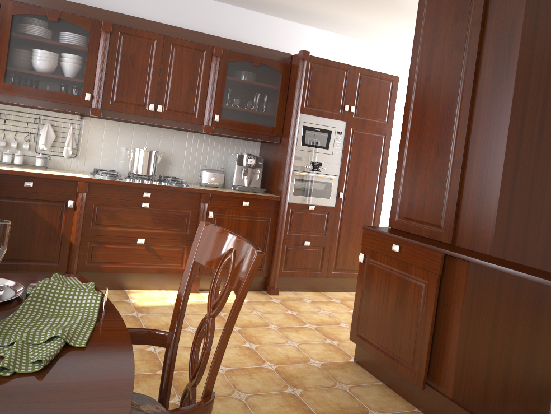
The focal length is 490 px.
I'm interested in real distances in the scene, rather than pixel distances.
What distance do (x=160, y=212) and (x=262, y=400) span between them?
183 cm

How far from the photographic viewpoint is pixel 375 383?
271 centimetres

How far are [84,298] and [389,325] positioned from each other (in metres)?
1.95

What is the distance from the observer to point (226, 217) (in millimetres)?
3984

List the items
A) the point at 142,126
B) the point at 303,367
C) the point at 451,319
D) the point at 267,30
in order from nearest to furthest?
the point at 451,319
the point at 303,367
the point at 142,126
the point at 267,30

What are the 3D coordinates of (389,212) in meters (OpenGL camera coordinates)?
(1.23, -0.05, -5.38)

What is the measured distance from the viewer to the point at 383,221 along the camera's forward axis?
5361 mm

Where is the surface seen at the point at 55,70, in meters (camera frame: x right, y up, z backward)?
(-1.55, 0.96, -3.41)

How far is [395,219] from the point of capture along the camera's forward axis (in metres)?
2.89

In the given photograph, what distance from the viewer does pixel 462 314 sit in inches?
89.5

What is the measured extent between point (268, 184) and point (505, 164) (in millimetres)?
2414

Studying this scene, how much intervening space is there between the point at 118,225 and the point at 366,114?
91.4 inches

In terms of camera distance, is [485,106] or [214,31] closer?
[485,106]

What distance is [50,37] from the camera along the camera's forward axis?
3367mm

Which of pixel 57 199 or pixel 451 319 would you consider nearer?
pixel 451 319

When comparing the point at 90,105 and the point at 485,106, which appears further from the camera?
the point at 90,105

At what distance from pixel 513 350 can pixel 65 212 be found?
2.88 metres

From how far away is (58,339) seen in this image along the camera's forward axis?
812mm

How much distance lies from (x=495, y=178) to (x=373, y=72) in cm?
235

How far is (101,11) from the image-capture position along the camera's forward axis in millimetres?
3492

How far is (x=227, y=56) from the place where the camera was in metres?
3.91

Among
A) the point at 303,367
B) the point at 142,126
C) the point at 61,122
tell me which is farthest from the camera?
the point at 142,126

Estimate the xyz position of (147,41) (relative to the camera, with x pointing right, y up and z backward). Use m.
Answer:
(-0.97, 1.25, -3.65)
